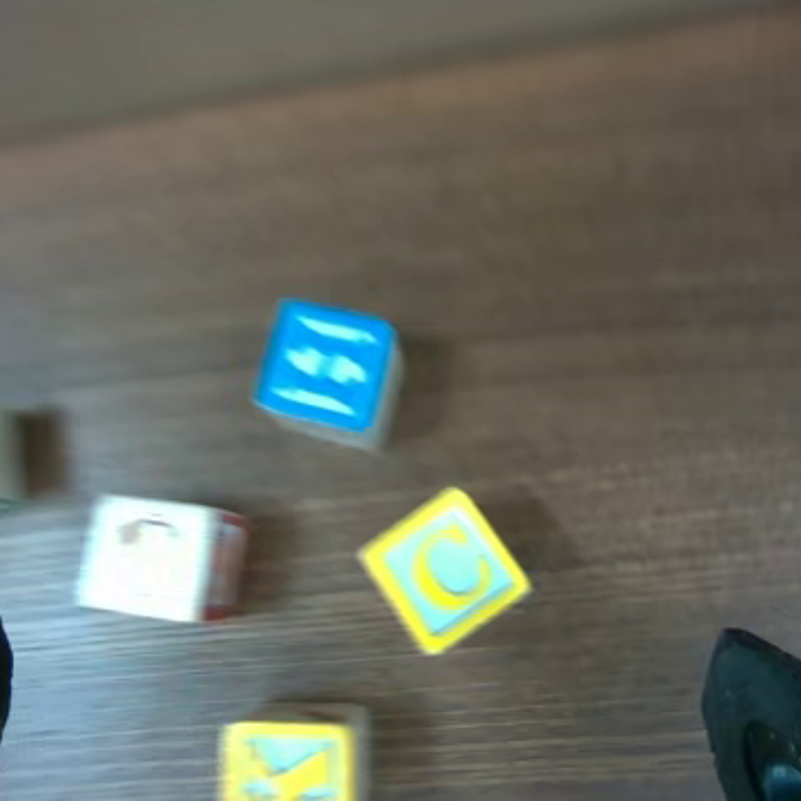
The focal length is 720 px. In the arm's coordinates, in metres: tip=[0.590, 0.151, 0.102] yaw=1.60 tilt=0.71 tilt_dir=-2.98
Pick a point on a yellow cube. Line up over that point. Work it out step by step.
Yellow cube: pixel (441, 566)
Going straight down, the gripper lands at: (403, 631)
Error right in the image ≈ 0.011 m
Error up in the image ≈ 0.016 m
Image right, in the arm's axes = (cos(yaw), sin(yaw)) = (cos(1.60), sin(1.60)) = (-0.029, 1.000)
Image up, in the arm's axes = (-sin(yaw), cos(yaw)) = (-1.000, -0.029)
Move = error right × image right + error up × image up = 0.011 × (-0.029, 1.000) + 0.016 × (-1.000, -0.029) = (-0.016, 0.011) m
New position = tip + move = (0.590, 0.151) + (-0.016, 0.011) = (0.574, 0.162) m
Length of the move = √((-0.016)² + 0.011²) = 0.019 m
Lined up already (within 0.02 m)? 0.019 < 0.02, so yes
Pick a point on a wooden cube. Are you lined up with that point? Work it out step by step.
Wooden cube: pixel (165, 552)
Going straight down, the gripper lands at: (403, 631)
Error right in the image ≈ -0.058 m
Error up in the image ≈ 0.019 m
Image right, in the arm's axes = (cos(yaw), sin(yaw)) = (cos(1.60), sin(1.60)) = (-0.029, 1.000)
Image up, in the arm's axes = (-sin(yaw), cos(yaw)) = (-1.000, -0.029)
Move = error right × image right + error up × image up = -0.058 × (-0.029, 1.000) + 0.019 × (-1.000, -0.029) = (-0.017, -0.059) m
New position = tip + move = (0.590, 0.151) + (-0.017, -0.059) = (0.573, 0.092) m
Length of the move = √((-0.017)² + (-0.059)²) = 0.061 m
Lined up (within 0.02 m)? 0.061 ≥ 0.02, so no
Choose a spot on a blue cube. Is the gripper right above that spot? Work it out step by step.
Blue cube: pixel (332, 366)
Going straight down, the gripper lands at: (403, 631)
Error right in the image ≈ -0.016 m
Error up in the image ≈ 0.067 m
Image right, in the arm's axes = (cos(yaw), sin(yaw)) = (cos(1.60), sin(1.60)) = (-0.029, 1.000)
Image up, in the arm's axes = (-sin(yaw), cos(yaw)) = (-1.000, -0.029)
Move = error right × image right + error up × image up = -0.016 × (-0.029, 1.000) + 0.067 × (-1.000, -0.029) = (-0.067, -0.018) m
New position = tip + move = (0.590, 0.151) + (-0.067, -0.018) = (0.523, 0.133) m
Length of the move = √((-0.067)² + (-0.018)²) = 0.069 m
Lined up (within 0.02 m)? 0.069 ≥ 0.02, so no
